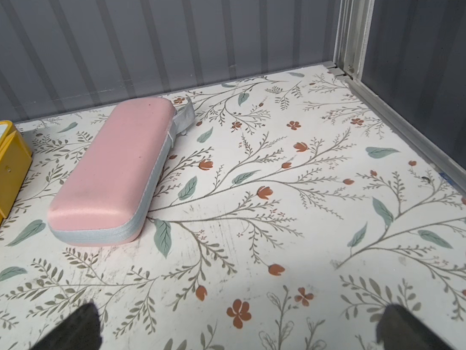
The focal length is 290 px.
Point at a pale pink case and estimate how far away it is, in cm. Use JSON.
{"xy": [98, 208], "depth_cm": 22.3}
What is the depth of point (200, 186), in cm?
29.2
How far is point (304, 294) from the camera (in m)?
0.205
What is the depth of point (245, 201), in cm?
27.4
